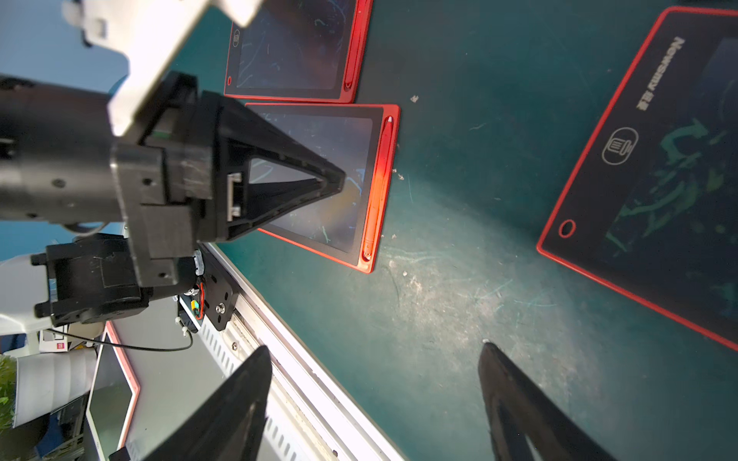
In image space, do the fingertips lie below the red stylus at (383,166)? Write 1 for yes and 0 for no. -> 1.
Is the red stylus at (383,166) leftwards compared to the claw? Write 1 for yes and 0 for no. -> 0
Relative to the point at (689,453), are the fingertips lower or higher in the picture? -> The fingertips are higher in the picture.
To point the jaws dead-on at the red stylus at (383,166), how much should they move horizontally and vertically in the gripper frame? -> The gripper should go 1.1 cm to the right and 2.0 cm up.
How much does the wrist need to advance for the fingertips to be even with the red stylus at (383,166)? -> Around 16.6 cm to go.
